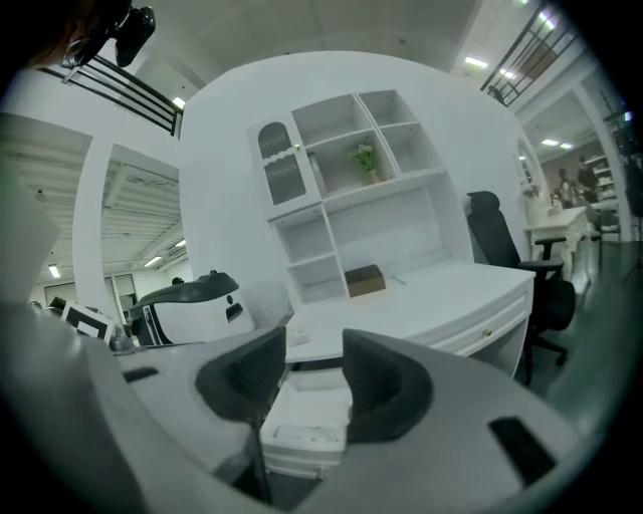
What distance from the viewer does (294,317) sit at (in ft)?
2.259

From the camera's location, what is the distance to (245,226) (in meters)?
1.019

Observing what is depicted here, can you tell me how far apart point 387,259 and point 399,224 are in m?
0.231

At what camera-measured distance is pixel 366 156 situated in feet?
2.382

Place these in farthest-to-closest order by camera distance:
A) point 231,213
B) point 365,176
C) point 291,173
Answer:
point 231,213, point 365,176, point 291,173

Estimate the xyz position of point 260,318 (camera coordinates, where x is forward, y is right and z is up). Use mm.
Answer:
(1054, -428, -470)

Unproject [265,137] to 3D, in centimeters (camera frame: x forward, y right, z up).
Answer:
(70.0, -29.3, 67.2)

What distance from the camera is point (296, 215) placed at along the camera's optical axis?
2.386 feet

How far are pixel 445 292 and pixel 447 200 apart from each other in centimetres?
54.9

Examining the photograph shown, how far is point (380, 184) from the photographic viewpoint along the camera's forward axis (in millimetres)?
639

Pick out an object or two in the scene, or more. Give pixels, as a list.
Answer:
- open drawer [306, 412]

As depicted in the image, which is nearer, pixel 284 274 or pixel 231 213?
pixel 284 274

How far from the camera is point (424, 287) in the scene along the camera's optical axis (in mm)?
564

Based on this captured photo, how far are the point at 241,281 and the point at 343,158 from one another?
3.565 feet

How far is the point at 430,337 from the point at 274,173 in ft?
2.975

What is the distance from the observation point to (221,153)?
3.348 ft

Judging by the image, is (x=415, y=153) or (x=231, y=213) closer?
(x=415, y=153)

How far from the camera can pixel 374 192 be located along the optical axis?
722 mm
